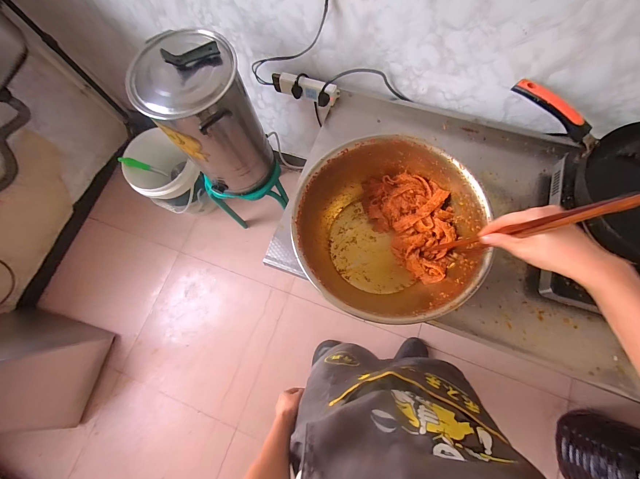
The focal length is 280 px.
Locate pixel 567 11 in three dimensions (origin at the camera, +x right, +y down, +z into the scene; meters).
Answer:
(0.447, -0.413, 0.513)

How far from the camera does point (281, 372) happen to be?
1331 millimetres

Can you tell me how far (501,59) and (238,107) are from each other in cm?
65.2

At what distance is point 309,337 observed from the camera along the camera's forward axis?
1.38 meters

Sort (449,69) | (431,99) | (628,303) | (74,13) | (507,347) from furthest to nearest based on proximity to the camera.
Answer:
(74,13), (431,99), (449,69), (507,347), (628,303)

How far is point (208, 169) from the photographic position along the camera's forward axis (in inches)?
35.14

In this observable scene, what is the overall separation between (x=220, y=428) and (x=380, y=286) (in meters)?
1.13

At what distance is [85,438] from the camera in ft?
4.40

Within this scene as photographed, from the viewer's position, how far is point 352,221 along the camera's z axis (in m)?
0.77

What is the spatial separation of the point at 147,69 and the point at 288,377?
126.6 cm

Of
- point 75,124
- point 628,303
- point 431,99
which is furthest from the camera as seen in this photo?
point 75,124

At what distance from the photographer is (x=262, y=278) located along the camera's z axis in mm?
1419

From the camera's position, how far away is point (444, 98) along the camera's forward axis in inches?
31.78

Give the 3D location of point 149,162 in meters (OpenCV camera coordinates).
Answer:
(-0.868, -0.390, 1.443)

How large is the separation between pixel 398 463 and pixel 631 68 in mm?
832

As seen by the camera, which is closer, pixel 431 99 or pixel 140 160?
pixel 431 99

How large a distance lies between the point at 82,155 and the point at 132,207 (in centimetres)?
35.7

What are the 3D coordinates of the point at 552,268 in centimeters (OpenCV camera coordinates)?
(27.5, 3.4, 33.6)

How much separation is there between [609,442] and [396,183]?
1112 millimetres

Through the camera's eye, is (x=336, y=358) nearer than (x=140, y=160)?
Yes

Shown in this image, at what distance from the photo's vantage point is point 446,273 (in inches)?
25.71

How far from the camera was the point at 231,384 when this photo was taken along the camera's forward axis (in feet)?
4.35

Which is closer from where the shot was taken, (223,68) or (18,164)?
(223,68)
